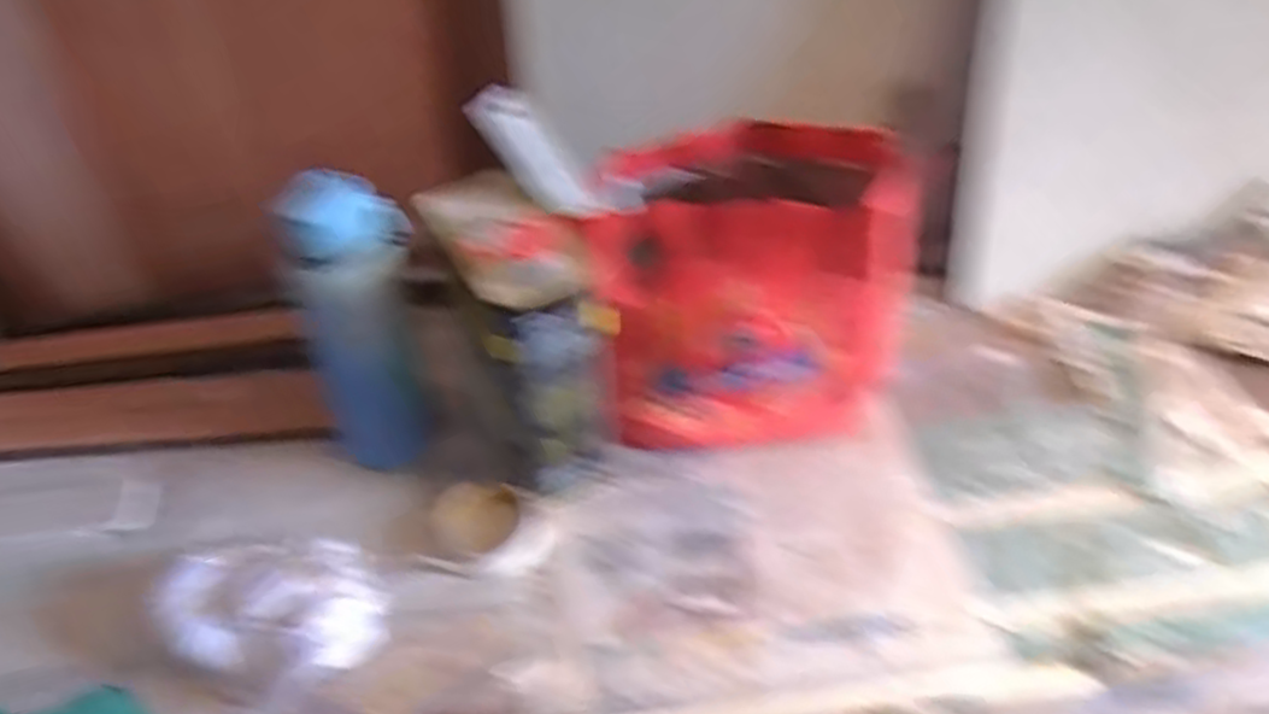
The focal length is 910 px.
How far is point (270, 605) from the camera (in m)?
0.738
